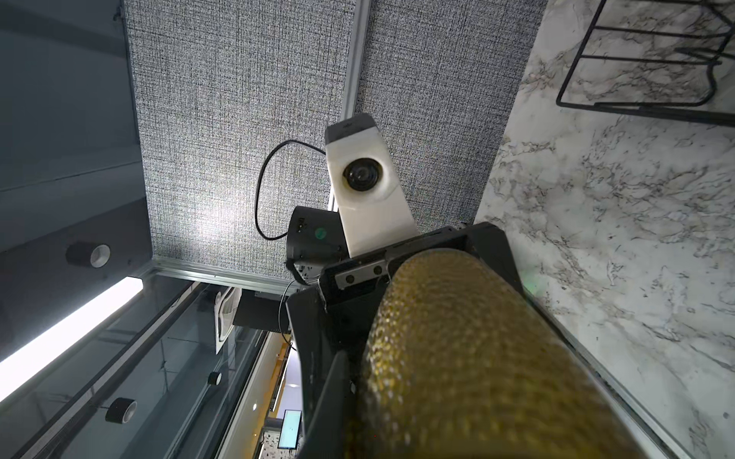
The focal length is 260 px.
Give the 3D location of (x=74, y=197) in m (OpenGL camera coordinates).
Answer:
(-2.226, 0.168, -2.018)

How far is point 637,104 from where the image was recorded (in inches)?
12.58

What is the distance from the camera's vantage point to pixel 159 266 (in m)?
0.803

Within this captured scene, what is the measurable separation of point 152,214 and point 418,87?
83.9 centimetres

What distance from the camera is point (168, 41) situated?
626 mm

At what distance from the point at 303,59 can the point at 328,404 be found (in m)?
0.718

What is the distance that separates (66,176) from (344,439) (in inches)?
115.67

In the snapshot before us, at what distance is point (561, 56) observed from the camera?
0.474 meters

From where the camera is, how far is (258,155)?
0.714 metres

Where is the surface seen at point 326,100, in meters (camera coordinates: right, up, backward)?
(-0.079, 0.292, -0.666)

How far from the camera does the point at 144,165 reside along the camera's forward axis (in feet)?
2.375

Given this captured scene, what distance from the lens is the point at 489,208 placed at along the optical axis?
0.628m

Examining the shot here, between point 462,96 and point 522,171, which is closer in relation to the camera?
point 522,171

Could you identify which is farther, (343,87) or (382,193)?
(343,87)

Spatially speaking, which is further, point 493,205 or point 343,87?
point 343,87

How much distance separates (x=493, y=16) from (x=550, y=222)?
0.486 m

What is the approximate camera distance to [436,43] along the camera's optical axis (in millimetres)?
626
